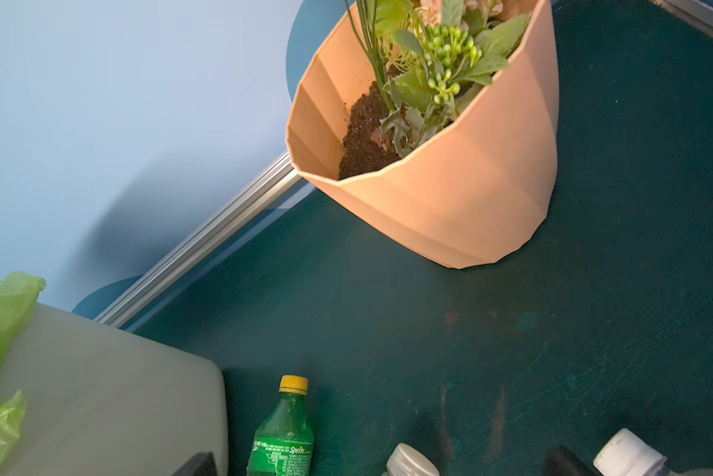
First claim: the green Sprite bottle near (279,464) is not nearer the camera than the white cap near (625,459). Second claim: the white cap near (625,459) is not nearer the camera than the green Sprite bottle near (279,464). Which is accurate, the first claim or the second claim? The first claim.
In a left-right mirrored copy of the photo, which side of the white cap near (625,459) is the green Sprite bottle near (279,464) on, left or right? Right.
If the white cap near (625,459) slid sideways at a constant speed, which way, right or left, would get it out of the photo later? Left.
If I nudge the green Sprite bottle near (279,464) horizontally to decrease its separation from the gripper, does it move left or right? Right.
